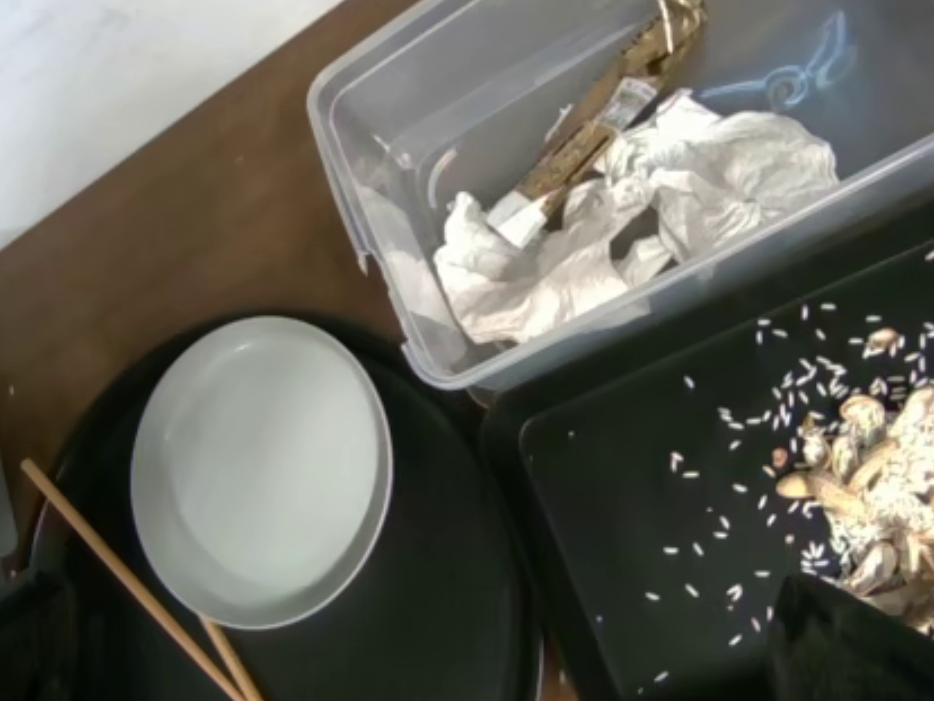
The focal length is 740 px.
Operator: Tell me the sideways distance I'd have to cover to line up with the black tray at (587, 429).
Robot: Right 8.8 centimetres.
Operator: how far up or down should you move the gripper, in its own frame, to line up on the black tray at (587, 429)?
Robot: Down 13.2 centimetres.
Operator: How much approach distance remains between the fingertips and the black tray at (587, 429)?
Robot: 26.2 centimetres.
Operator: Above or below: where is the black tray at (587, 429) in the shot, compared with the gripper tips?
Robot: Above.
